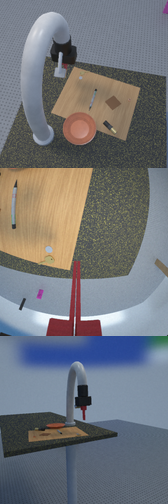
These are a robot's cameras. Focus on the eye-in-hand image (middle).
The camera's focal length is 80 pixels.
Estimate the distance between the camera and the pen @ 14,206. Measure in centimeters. Roughly is fine. Don't use digits. Eleven centimetres.
How much further away from here is the surface at 146,235 than the key @ 48,260? Measure in centimeters. Roughly is fine. Don't use digits. One hundred five centimetres.
Would you say the coin @ 49,249 or the surface at 62,206 is farther from the camera? The coin @ 49,249.
Could you work out the distance between the surface at 9,259 and the key @ 48,260? Measure in centimeters. Roughly is fine. Don't use digits. Fifteen centimetres.
